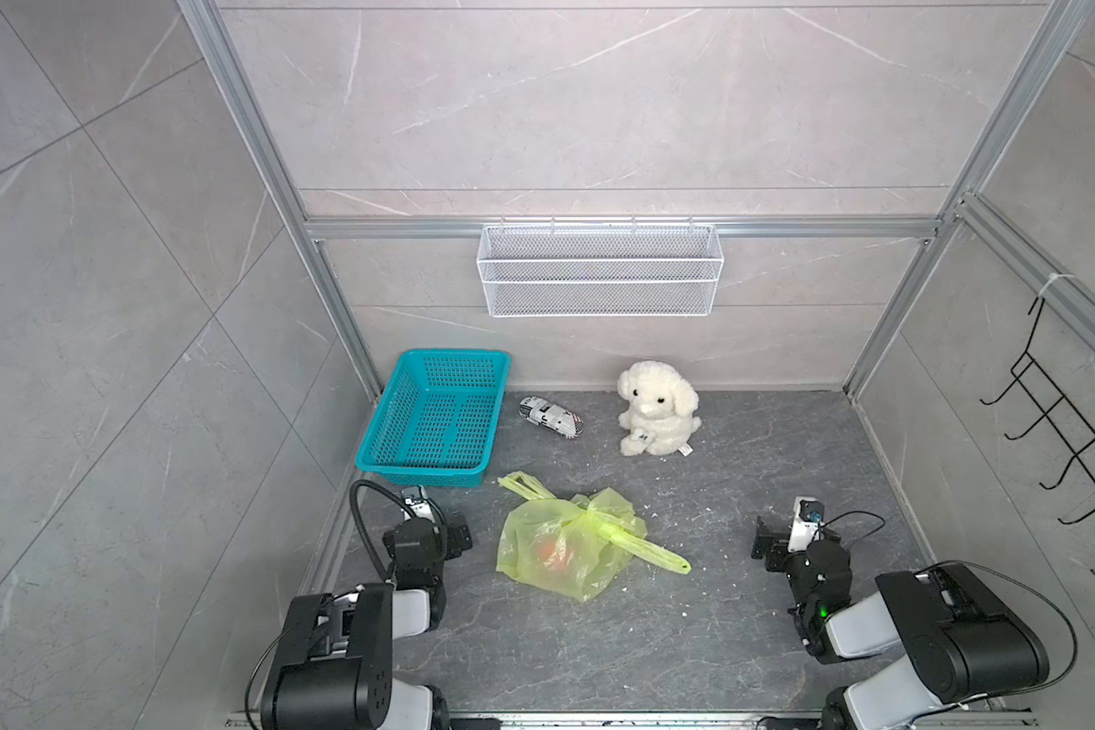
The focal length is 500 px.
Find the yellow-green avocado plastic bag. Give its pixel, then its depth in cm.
(566, 548), 79.4 cm
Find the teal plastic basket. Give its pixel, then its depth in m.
(439, 417), 1.171 m
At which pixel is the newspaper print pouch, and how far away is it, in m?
(555, 418), 1.124 m
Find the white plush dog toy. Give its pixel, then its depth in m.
(662, 407), 0.969 m
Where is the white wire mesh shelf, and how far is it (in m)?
(521, 277), 0.901 m
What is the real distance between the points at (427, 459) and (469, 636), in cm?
40.5
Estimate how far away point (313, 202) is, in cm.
91.5
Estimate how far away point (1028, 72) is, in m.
0.742
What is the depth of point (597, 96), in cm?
78.1
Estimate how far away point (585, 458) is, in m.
1.100
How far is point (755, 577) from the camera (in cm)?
93.1
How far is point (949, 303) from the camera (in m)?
0.956
